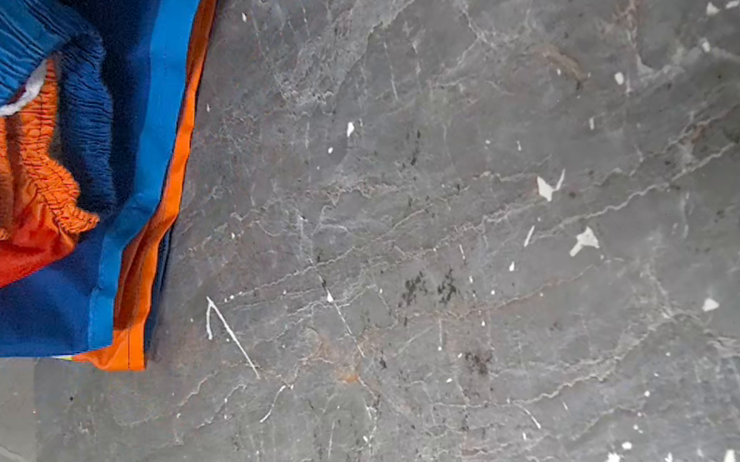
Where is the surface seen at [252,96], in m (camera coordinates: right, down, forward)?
(-0.063, -0.069, 0.345)

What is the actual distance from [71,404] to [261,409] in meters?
0.303

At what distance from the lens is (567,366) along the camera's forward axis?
0.191m

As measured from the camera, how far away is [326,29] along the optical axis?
29.9 centimetres

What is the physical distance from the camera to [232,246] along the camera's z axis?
1.167 ft

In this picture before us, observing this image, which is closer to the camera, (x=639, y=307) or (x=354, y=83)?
(x=639, y=307)

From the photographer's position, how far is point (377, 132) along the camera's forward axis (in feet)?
0.881

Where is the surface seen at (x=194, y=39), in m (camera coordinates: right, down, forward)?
(-0.101, -0.105, 0.375)

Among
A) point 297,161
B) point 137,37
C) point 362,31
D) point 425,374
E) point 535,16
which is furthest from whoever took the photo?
point 137,37

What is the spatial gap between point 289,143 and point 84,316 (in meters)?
0.170

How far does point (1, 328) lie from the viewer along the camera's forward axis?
354 millimetres

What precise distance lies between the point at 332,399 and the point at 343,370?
1.7 cm

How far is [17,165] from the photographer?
334mm

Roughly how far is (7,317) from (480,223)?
0.942 feet

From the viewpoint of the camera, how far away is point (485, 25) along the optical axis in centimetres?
22.7

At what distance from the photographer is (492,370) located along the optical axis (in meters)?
0.214

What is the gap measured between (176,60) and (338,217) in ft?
0.492

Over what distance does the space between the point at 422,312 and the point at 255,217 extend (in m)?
0.135

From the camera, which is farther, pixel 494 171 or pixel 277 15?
pixel 277 15

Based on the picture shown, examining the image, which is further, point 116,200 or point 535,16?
point 116,200

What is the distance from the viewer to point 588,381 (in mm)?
184

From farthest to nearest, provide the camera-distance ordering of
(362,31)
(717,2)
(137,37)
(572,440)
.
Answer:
1. (137,37)
2. (362,31)
3. (572,440)
4. (717,2)

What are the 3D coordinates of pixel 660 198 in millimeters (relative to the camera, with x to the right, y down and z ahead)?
(94, -10, 171)
